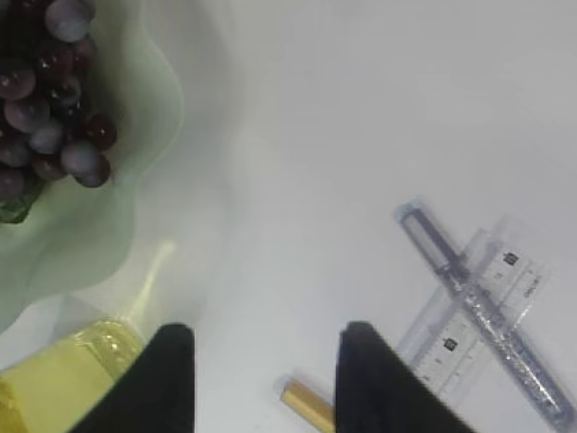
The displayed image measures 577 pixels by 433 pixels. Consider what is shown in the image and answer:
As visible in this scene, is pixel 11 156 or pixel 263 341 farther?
pixel 263 341

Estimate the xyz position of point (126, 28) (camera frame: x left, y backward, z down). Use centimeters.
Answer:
(7.5, -30.8, -8.7)

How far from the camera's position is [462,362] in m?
0.341

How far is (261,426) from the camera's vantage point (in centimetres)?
35.4

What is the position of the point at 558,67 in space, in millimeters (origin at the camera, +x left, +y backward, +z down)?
(-131, -337, -73)

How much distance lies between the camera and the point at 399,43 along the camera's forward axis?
34.4 cm

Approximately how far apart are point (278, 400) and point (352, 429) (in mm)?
256

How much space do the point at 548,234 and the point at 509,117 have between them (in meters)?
0.061

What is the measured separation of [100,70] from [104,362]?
0.482 feet

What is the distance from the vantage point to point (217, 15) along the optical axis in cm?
35.2

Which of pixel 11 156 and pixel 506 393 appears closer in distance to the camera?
pixel 11 156

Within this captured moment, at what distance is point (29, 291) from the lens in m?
0.304

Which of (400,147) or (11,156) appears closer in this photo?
(11,156)

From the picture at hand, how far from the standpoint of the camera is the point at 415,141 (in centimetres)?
34.4

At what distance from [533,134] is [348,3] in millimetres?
113

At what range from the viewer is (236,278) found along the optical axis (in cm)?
35.3

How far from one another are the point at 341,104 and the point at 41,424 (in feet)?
0.671

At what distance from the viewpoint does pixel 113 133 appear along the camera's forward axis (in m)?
0.336

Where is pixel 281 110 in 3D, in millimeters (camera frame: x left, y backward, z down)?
(4, -350, -55)

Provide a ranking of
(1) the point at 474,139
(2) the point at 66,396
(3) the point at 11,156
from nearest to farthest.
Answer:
(2) the point at 66,396
(3) the point at 11,156
(1) the point at 474,139

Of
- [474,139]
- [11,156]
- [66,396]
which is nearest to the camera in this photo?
[66,396]

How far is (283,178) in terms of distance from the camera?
1.149 ft

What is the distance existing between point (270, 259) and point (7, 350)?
0.501 ft
